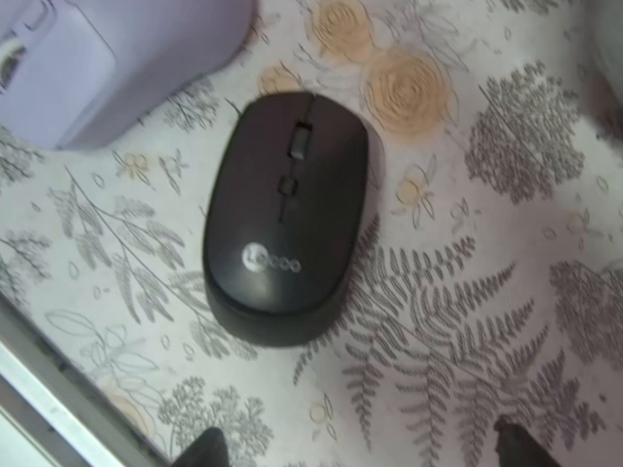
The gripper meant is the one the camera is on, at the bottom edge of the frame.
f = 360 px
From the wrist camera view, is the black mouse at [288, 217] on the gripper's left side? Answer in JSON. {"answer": true}
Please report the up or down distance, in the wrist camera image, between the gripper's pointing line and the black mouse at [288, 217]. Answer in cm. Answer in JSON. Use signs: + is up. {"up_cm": 3.9}
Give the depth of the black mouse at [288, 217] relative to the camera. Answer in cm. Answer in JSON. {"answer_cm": 13.3}
